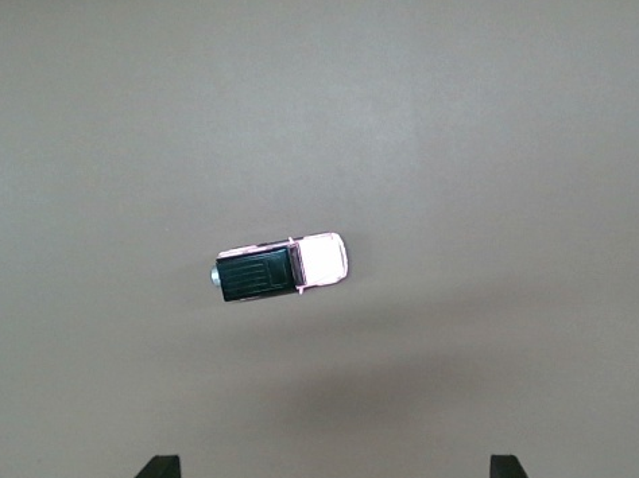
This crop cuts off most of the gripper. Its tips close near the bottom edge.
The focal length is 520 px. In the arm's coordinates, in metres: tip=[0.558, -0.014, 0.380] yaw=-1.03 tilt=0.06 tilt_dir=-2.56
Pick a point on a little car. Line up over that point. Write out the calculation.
Little car: pixel (287, 267)
Spot straight below the gripper: (360, 271)
Error right in the picture ≈ -0.069 m
Error up in the picture ≈ 0.011 m
Picture right, in the arm's axes = (cos(yaw), sin(yaw)) = (cos(-1.03), sin(-1.03)) = (0.515, -0.857)
Picture up, in the arm's axes = (-sin(yaw), cos(yaw)) = (0.857, 0.515)
Move = error right · picture right + error up · picture up = -0.069 · (0.515, -0.857) + 0.011 · (0.857, 0.515) = (-0.026, 0.065) m
Target = tip + move = (0.558, -0.014) + (-0.026, 0.065) = (0.532, 0.051) m
Length of the move = √((-0.026)² + 0.065²) = 0.070 m
Lined up before moving (within 0.02 m)? 0.070 ≥ 0.02, so no
